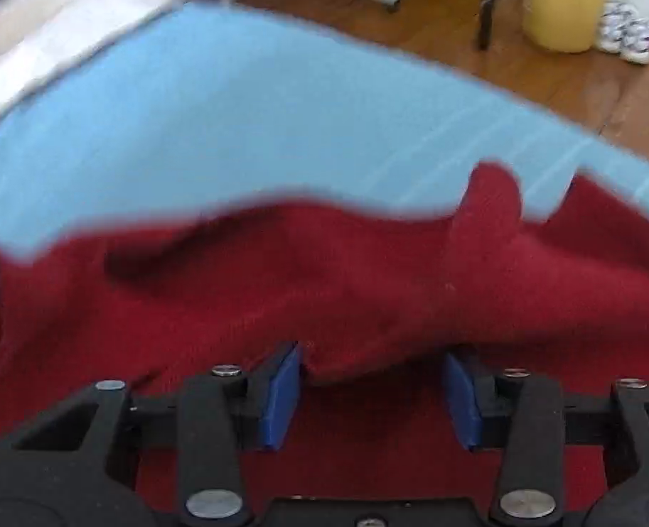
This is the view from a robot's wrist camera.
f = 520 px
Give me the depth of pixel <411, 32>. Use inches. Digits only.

54.5

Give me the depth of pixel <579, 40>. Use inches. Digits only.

45.5

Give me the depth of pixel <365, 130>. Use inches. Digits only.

14.5

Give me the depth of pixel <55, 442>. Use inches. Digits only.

3.0

